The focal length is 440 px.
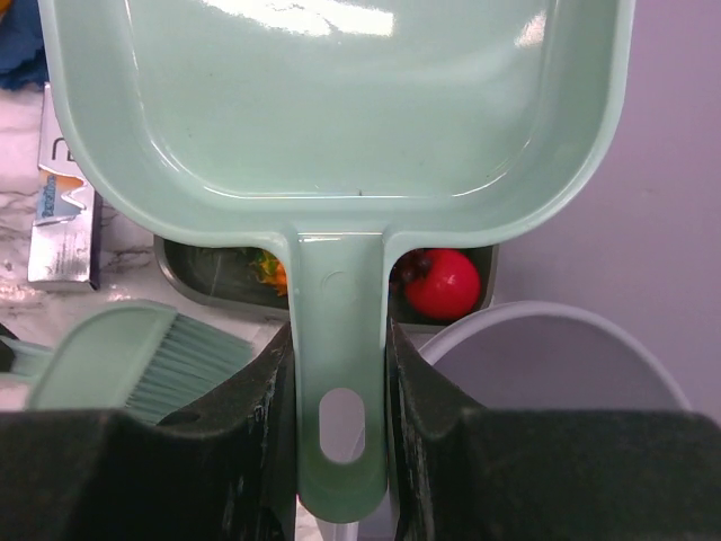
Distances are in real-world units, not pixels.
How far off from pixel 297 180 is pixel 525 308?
161 mm

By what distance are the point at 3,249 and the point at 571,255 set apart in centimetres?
56.5

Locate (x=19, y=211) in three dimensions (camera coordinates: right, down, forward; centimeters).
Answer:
(-32.7, -5.8, 41.5)

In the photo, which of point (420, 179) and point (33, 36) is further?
point (33, 36)

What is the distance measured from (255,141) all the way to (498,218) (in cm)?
7.6

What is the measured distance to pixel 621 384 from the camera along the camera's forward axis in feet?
0.979

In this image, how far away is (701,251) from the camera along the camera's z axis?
34.7cm

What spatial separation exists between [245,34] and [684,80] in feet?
1.359

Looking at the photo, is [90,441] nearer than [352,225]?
Yes

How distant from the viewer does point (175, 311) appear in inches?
11.17

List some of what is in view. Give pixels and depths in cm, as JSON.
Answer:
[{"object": "mint plastic dustpan", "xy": [339, 102], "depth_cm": 13.2}]

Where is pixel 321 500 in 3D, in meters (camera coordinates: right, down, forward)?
(-0.011, 0.062, 0.120)

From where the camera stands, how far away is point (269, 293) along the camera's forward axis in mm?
449

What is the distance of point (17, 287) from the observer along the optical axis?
404mm

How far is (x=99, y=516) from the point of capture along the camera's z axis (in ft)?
0.113

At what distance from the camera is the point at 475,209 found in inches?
5.35

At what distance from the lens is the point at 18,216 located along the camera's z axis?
0.414 meters

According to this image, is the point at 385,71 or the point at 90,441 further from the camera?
the point at 385,71
